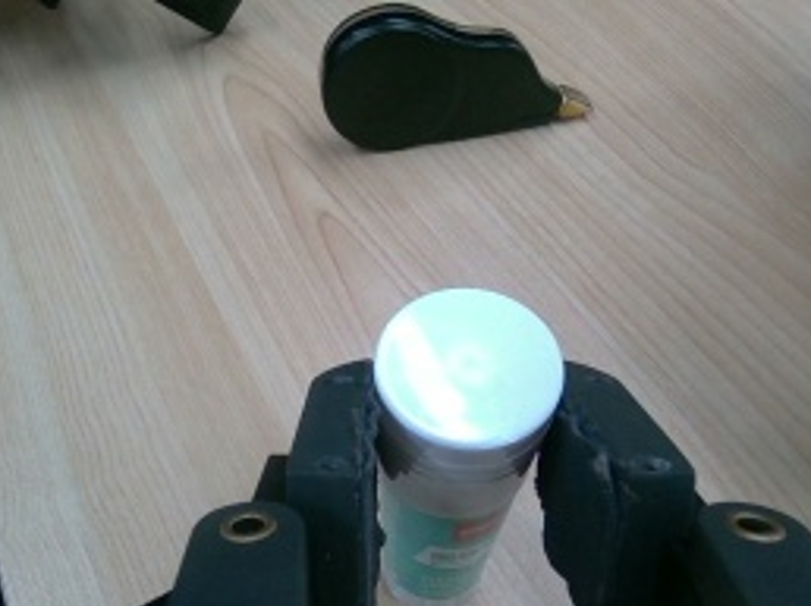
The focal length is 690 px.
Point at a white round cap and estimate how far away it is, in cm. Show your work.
Position in the image: (466, 365)
Opposite edges: (375, 370), (561, 370)
Span in the image = 561 - 375 = 186 px
Physical span ≈ 2.5 cm
Distance from the camera = focal length * physical span / span in the image = 690 * 2.5 / 186 = 9.3 cm
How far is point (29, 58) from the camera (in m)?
0.288
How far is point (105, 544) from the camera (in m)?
0.177
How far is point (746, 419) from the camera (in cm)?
19.3
